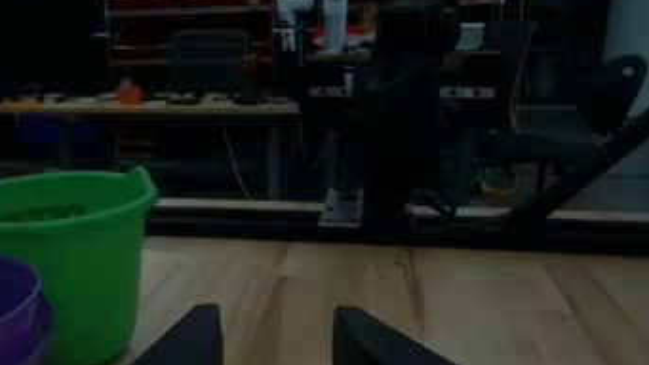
Which has more distance from the camera: point <18, 329> or point <566, 10>? Point <566, 10>.
If you measured straight from point <113, 38> to point <566, 10> with a ruler, what would you get, in metres? 3.27 metres.
Quick one: point <191, 187> nearer the lens than point <252, 116>? Write 1 for yes and 0 for no. 0
Camera-to-point <113, 38> range, in metres? 4.08 metres.
How far back from the lens is point <301, 27>, in metres? 2.75 metres.
Compute the depth of point <425, 65> in camera coordinates. (in metres) 0.58 metres.
